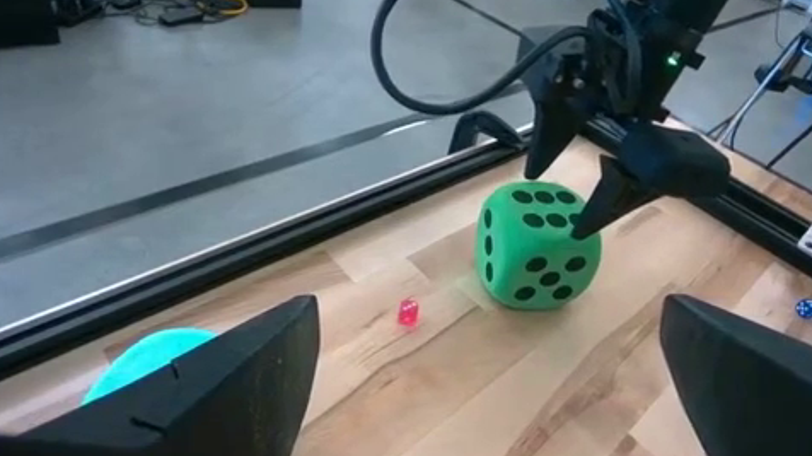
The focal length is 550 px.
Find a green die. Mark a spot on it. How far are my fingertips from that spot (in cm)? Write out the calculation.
Where the fingertips would meet: at (496, 315), depth ≈ 11.0 cm
Green die: at (536, 265), depth ≈ 42.5 cm
Forward = object depth − fingertip depth = 42.5 − 11.0 = 31.5 cm
Right of the fingertips ≈ 6.0 cm
Down from the fingertips ≈ 1.7 cm
Distance = √(forward² + right² + down²) = √(31.5² + 6.0² + 1.7²) = 32.1 cm
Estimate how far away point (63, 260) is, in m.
1.43
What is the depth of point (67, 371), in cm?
34.1
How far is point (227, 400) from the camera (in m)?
0.07
